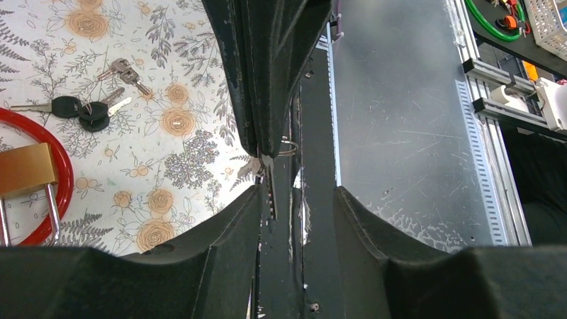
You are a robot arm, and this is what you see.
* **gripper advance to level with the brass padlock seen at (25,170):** 9.4 cm.
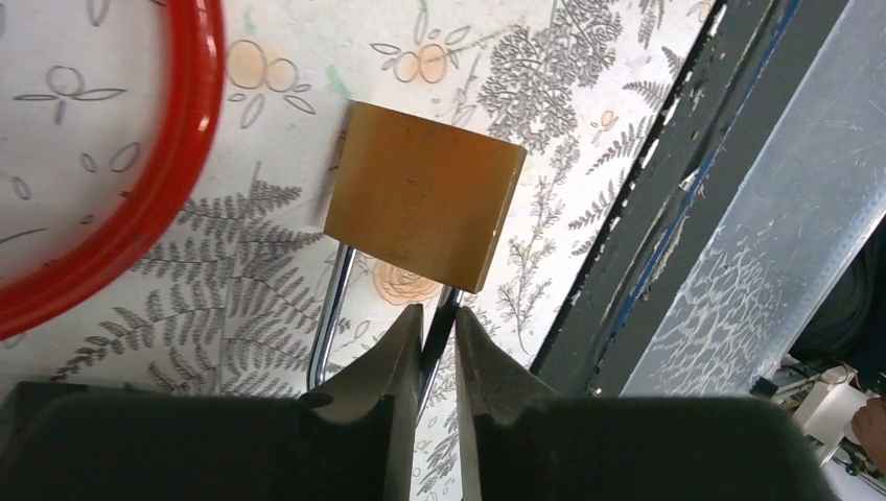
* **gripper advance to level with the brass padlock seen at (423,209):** 1.4 cm.
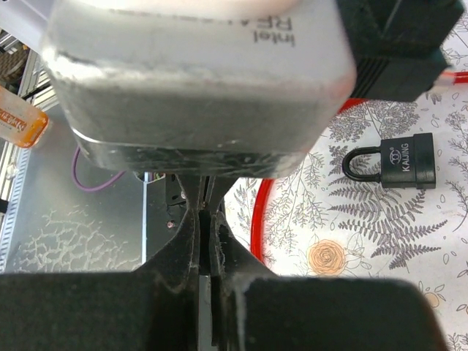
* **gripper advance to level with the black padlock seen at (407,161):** 13.7 cm.
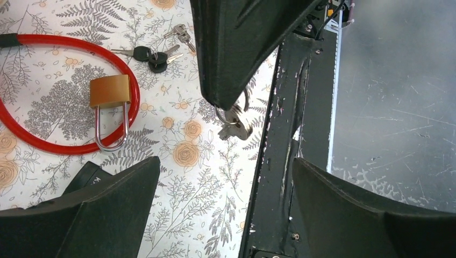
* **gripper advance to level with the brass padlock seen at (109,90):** 17.8 cm.
